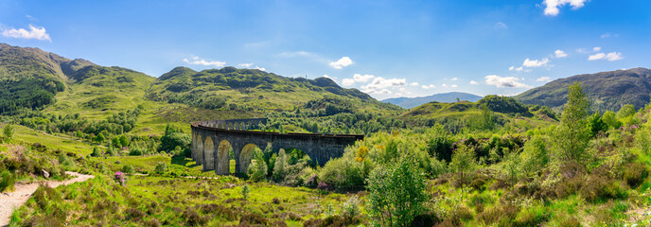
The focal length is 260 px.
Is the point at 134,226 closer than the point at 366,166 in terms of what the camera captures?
Yes

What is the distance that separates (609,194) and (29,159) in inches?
1263

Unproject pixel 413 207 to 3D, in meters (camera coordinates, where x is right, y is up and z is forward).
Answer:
(4.36, -4.69, 13.09)

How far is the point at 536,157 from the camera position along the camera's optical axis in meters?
19.8

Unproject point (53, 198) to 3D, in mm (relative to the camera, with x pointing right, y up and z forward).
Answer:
(-14712, -4580, 14203)

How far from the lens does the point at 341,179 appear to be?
39.4m

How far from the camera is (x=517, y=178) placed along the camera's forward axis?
19.0 m

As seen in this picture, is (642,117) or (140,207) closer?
(140,207)

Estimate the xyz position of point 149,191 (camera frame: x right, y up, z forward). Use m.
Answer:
(-20.70, -9.16, 30.81)

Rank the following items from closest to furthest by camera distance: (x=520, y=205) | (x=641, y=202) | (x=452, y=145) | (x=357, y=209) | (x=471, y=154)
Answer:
(x=641, y=202) < (x=520, y=205) < (x=357, y=209) < (x=471, y=154) < (x=452, y=145)

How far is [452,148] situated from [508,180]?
1119 inches

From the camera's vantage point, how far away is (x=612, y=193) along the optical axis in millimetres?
11117

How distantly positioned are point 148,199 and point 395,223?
73.4 ft

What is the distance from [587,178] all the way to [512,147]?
3739cm

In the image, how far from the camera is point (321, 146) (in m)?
48.0

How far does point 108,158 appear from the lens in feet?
240

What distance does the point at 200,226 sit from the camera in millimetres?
18453

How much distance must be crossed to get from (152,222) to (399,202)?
1608cm

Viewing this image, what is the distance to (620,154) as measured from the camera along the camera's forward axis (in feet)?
48.2

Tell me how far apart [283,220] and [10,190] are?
16617mm

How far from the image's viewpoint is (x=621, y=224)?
8.36 meters

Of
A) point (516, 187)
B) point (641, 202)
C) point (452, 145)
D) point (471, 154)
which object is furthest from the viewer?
point (452, 145)

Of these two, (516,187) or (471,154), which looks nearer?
(516,187)
